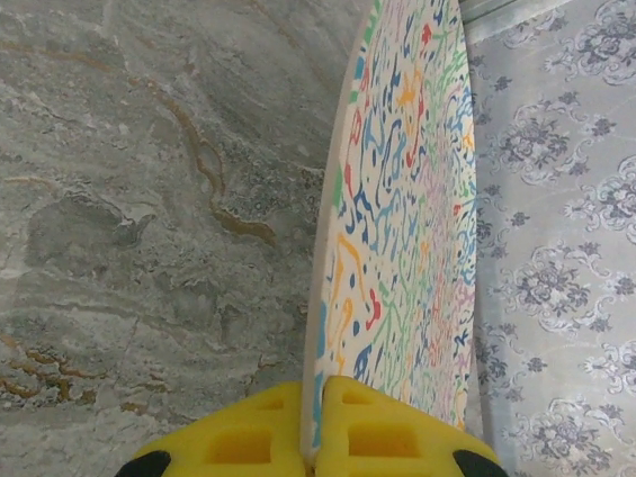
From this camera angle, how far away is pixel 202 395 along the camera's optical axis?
5.72 inches

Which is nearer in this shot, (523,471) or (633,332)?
(633,332)

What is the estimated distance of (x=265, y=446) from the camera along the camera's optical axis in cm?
7.0

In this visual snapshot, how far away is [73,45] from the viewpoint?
0.419ft

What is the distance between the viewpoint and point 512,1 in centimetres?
35.6

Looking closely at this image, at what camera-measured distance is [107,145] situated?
13.2 centimetres

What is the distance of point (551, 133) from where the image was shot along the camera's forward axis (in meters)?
0.35

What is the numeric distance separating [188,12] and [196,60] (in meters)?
0.02

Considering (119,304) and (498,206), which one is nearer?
(119,304)

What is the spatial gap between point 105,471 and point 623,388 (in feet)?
1.09

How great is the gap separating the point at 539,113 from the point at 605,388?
21.2 centimetres

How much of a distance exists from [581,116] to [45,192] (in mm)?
356

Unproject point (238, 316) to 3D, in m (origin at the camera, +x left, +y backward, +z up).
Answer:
(0.029, -0.160, -0.029)

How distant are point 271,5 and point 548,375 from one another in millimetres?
324

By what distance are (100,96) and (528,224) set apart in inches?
12.86

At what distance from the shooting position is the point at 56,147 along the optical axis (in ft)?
0.40

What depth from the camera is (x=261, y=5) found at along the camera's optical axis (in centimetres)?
18.9

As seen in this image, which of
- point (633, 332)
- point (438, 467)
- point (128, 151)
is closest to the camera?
point (438, 467)

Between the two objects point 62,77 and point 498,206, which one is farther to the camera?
point 498,206

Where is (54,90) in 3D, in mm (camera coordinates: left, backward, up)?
(75, -122, 42)

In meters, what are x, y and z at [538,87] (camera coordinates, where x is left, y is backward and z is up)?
(-0.176, -0.353, 0.121)

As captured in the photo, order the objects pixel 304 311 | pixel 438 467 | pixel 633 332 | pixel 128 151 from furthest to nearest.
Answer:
pixel 633 332 → pixel 304 311 → pixel 128 151 → pixel 438 467

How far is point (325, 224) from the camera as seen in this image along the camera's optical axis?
0.07 meters
